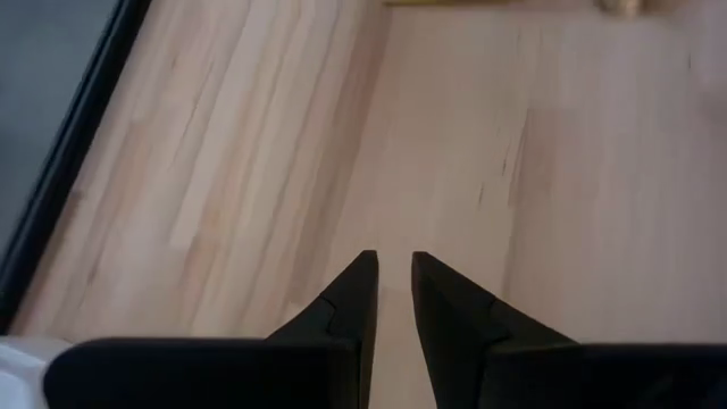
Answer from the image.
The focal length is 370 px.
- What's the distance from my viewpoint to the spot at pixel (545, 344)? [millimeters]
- 57 millimeters.
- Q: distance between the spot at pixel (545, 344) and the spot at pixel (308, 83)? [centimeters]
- 28.5 centimeters.
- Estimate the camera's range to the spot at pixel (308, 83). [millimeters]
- 302 millimeters.
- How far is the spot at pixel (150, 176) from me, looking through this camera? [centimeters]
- 32.3 centimeters.
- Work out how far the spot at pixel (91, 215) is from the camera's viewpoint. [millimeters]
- 330 millimeters.
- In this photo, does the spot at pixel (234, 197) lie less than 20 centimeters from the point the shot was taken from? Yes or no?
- No.
